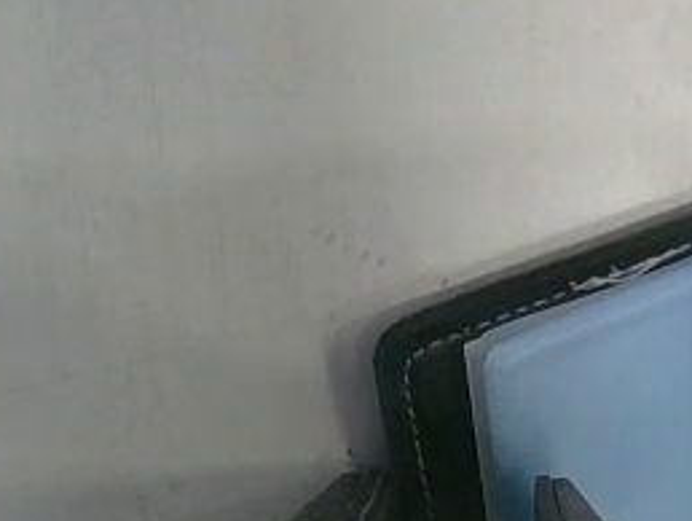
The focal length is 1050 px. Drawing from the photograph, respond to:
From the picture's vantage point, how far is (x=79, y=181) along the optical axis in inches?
4.48

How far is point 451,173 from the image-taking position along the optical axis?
0.13 m

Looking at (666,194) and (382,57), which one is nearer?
(382,57)

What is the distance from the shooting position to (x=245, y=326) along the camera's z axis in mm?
127

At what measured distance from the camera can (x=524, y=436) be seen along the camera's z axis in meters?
0.14

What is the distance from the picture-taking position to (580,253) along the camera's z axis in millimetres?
141

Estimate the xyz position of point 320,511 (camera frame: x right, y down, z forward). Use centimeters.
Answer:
(-0.3, 2.9, 12.1)

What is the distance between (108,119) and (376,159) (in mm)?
30

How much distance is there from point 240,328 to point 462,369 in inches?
1.13

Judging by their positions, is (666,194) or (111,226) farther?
(666,194)

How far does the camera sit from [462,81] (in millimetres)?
126

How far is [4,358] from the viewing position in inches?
4.63

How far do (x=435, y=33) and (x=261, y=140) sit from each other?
2.3 centimetres

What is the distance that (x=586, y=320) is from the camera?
0.14 meters

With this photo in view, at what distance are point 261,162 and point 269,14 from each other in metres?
0.02

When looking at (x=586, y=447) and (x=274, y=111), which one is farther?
(x=586, y=447)

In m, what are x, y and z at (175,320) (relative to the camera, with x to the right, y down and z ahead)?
(-0.019, 0.007, 0.124)

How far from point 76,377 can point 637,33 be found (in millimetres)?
80

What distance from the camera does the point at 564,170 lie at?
13.6 centimetres

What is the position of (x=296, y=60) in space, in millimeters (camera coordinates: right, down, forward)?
(-5, -21, 117)

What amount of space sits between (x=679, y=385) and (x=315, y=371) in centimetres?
5.3
